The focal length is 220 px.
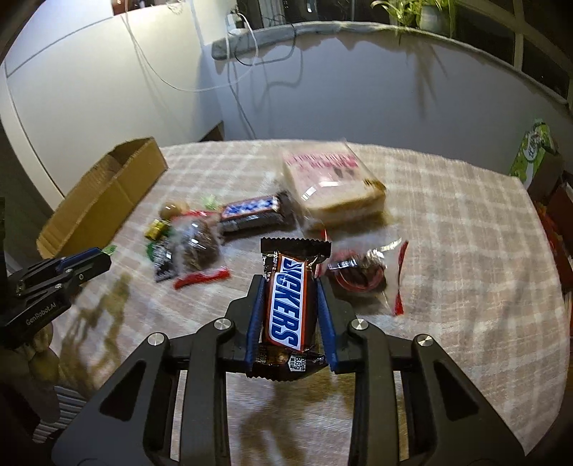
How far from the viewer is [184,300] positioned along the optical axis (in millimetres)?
174

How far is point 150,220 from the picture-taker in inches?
10.06

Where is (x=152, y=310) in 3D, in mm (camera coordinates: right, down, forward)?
(-127, 79, 169)

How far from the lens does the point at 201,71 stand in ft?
1.919

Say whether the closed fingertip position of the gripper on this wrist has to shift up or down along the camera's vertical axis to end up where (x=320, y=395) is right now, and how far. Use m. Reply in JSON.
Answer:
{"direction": "down", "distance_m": 0.076}

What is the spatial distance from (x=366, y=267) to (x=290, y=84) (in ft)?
2.191

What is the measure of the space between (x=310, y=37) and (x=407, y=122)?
15.38 inches

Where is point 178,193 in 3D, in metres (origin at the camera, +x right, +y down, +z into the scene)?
(-0.153, -0.046, 0.281)

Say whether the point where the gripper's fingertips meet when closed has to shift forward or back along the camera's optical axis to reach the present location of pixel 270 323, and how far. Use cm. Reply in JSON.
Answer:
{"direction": "back", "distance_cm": 3.6}

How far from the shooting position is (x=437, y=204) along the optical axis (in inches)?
7.99

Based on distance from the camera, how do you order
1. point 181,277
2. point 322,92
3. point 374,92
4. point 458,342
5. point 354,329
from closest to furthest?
point 354,329
point 458,342
point 181,277
point 374,92
point 322,92

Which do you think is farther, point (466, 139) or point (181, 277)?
point (466, 139)

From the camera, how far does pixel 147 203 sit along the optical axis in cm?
28.0

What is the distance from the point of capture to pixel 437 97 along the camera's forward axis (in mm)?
458

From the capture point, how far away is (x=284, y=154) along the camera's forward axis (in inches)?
9.39

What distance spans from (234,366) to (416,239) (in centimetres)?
18.6

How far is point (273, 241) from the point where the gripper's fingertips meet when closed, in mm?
29

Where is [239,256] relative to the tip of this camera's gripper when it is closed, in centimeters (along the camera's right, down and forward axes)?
(-4.6, -0.8, 7.1)

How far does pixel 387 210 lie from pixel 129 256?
301 millimetres

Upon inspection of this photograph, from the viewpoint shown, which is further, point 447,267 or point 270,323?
point 447,267

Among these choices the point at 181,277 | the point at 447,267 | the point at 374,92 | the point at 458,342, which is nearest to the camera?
the point at 458,342

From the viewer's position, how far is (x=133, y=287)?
0.616 feet

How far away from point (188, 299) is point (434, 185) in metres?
0.294

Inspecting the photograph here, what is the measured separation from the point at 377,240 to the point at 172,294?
7.72 inches

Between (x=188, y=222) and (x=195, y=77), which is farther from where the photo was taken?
(x=195, y=77)

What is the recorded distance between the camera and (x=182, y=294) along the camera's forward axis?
17.9cm

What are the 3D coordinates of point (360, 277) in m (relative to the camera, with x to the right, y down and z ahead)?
(0.049, 0.034, 0.138)
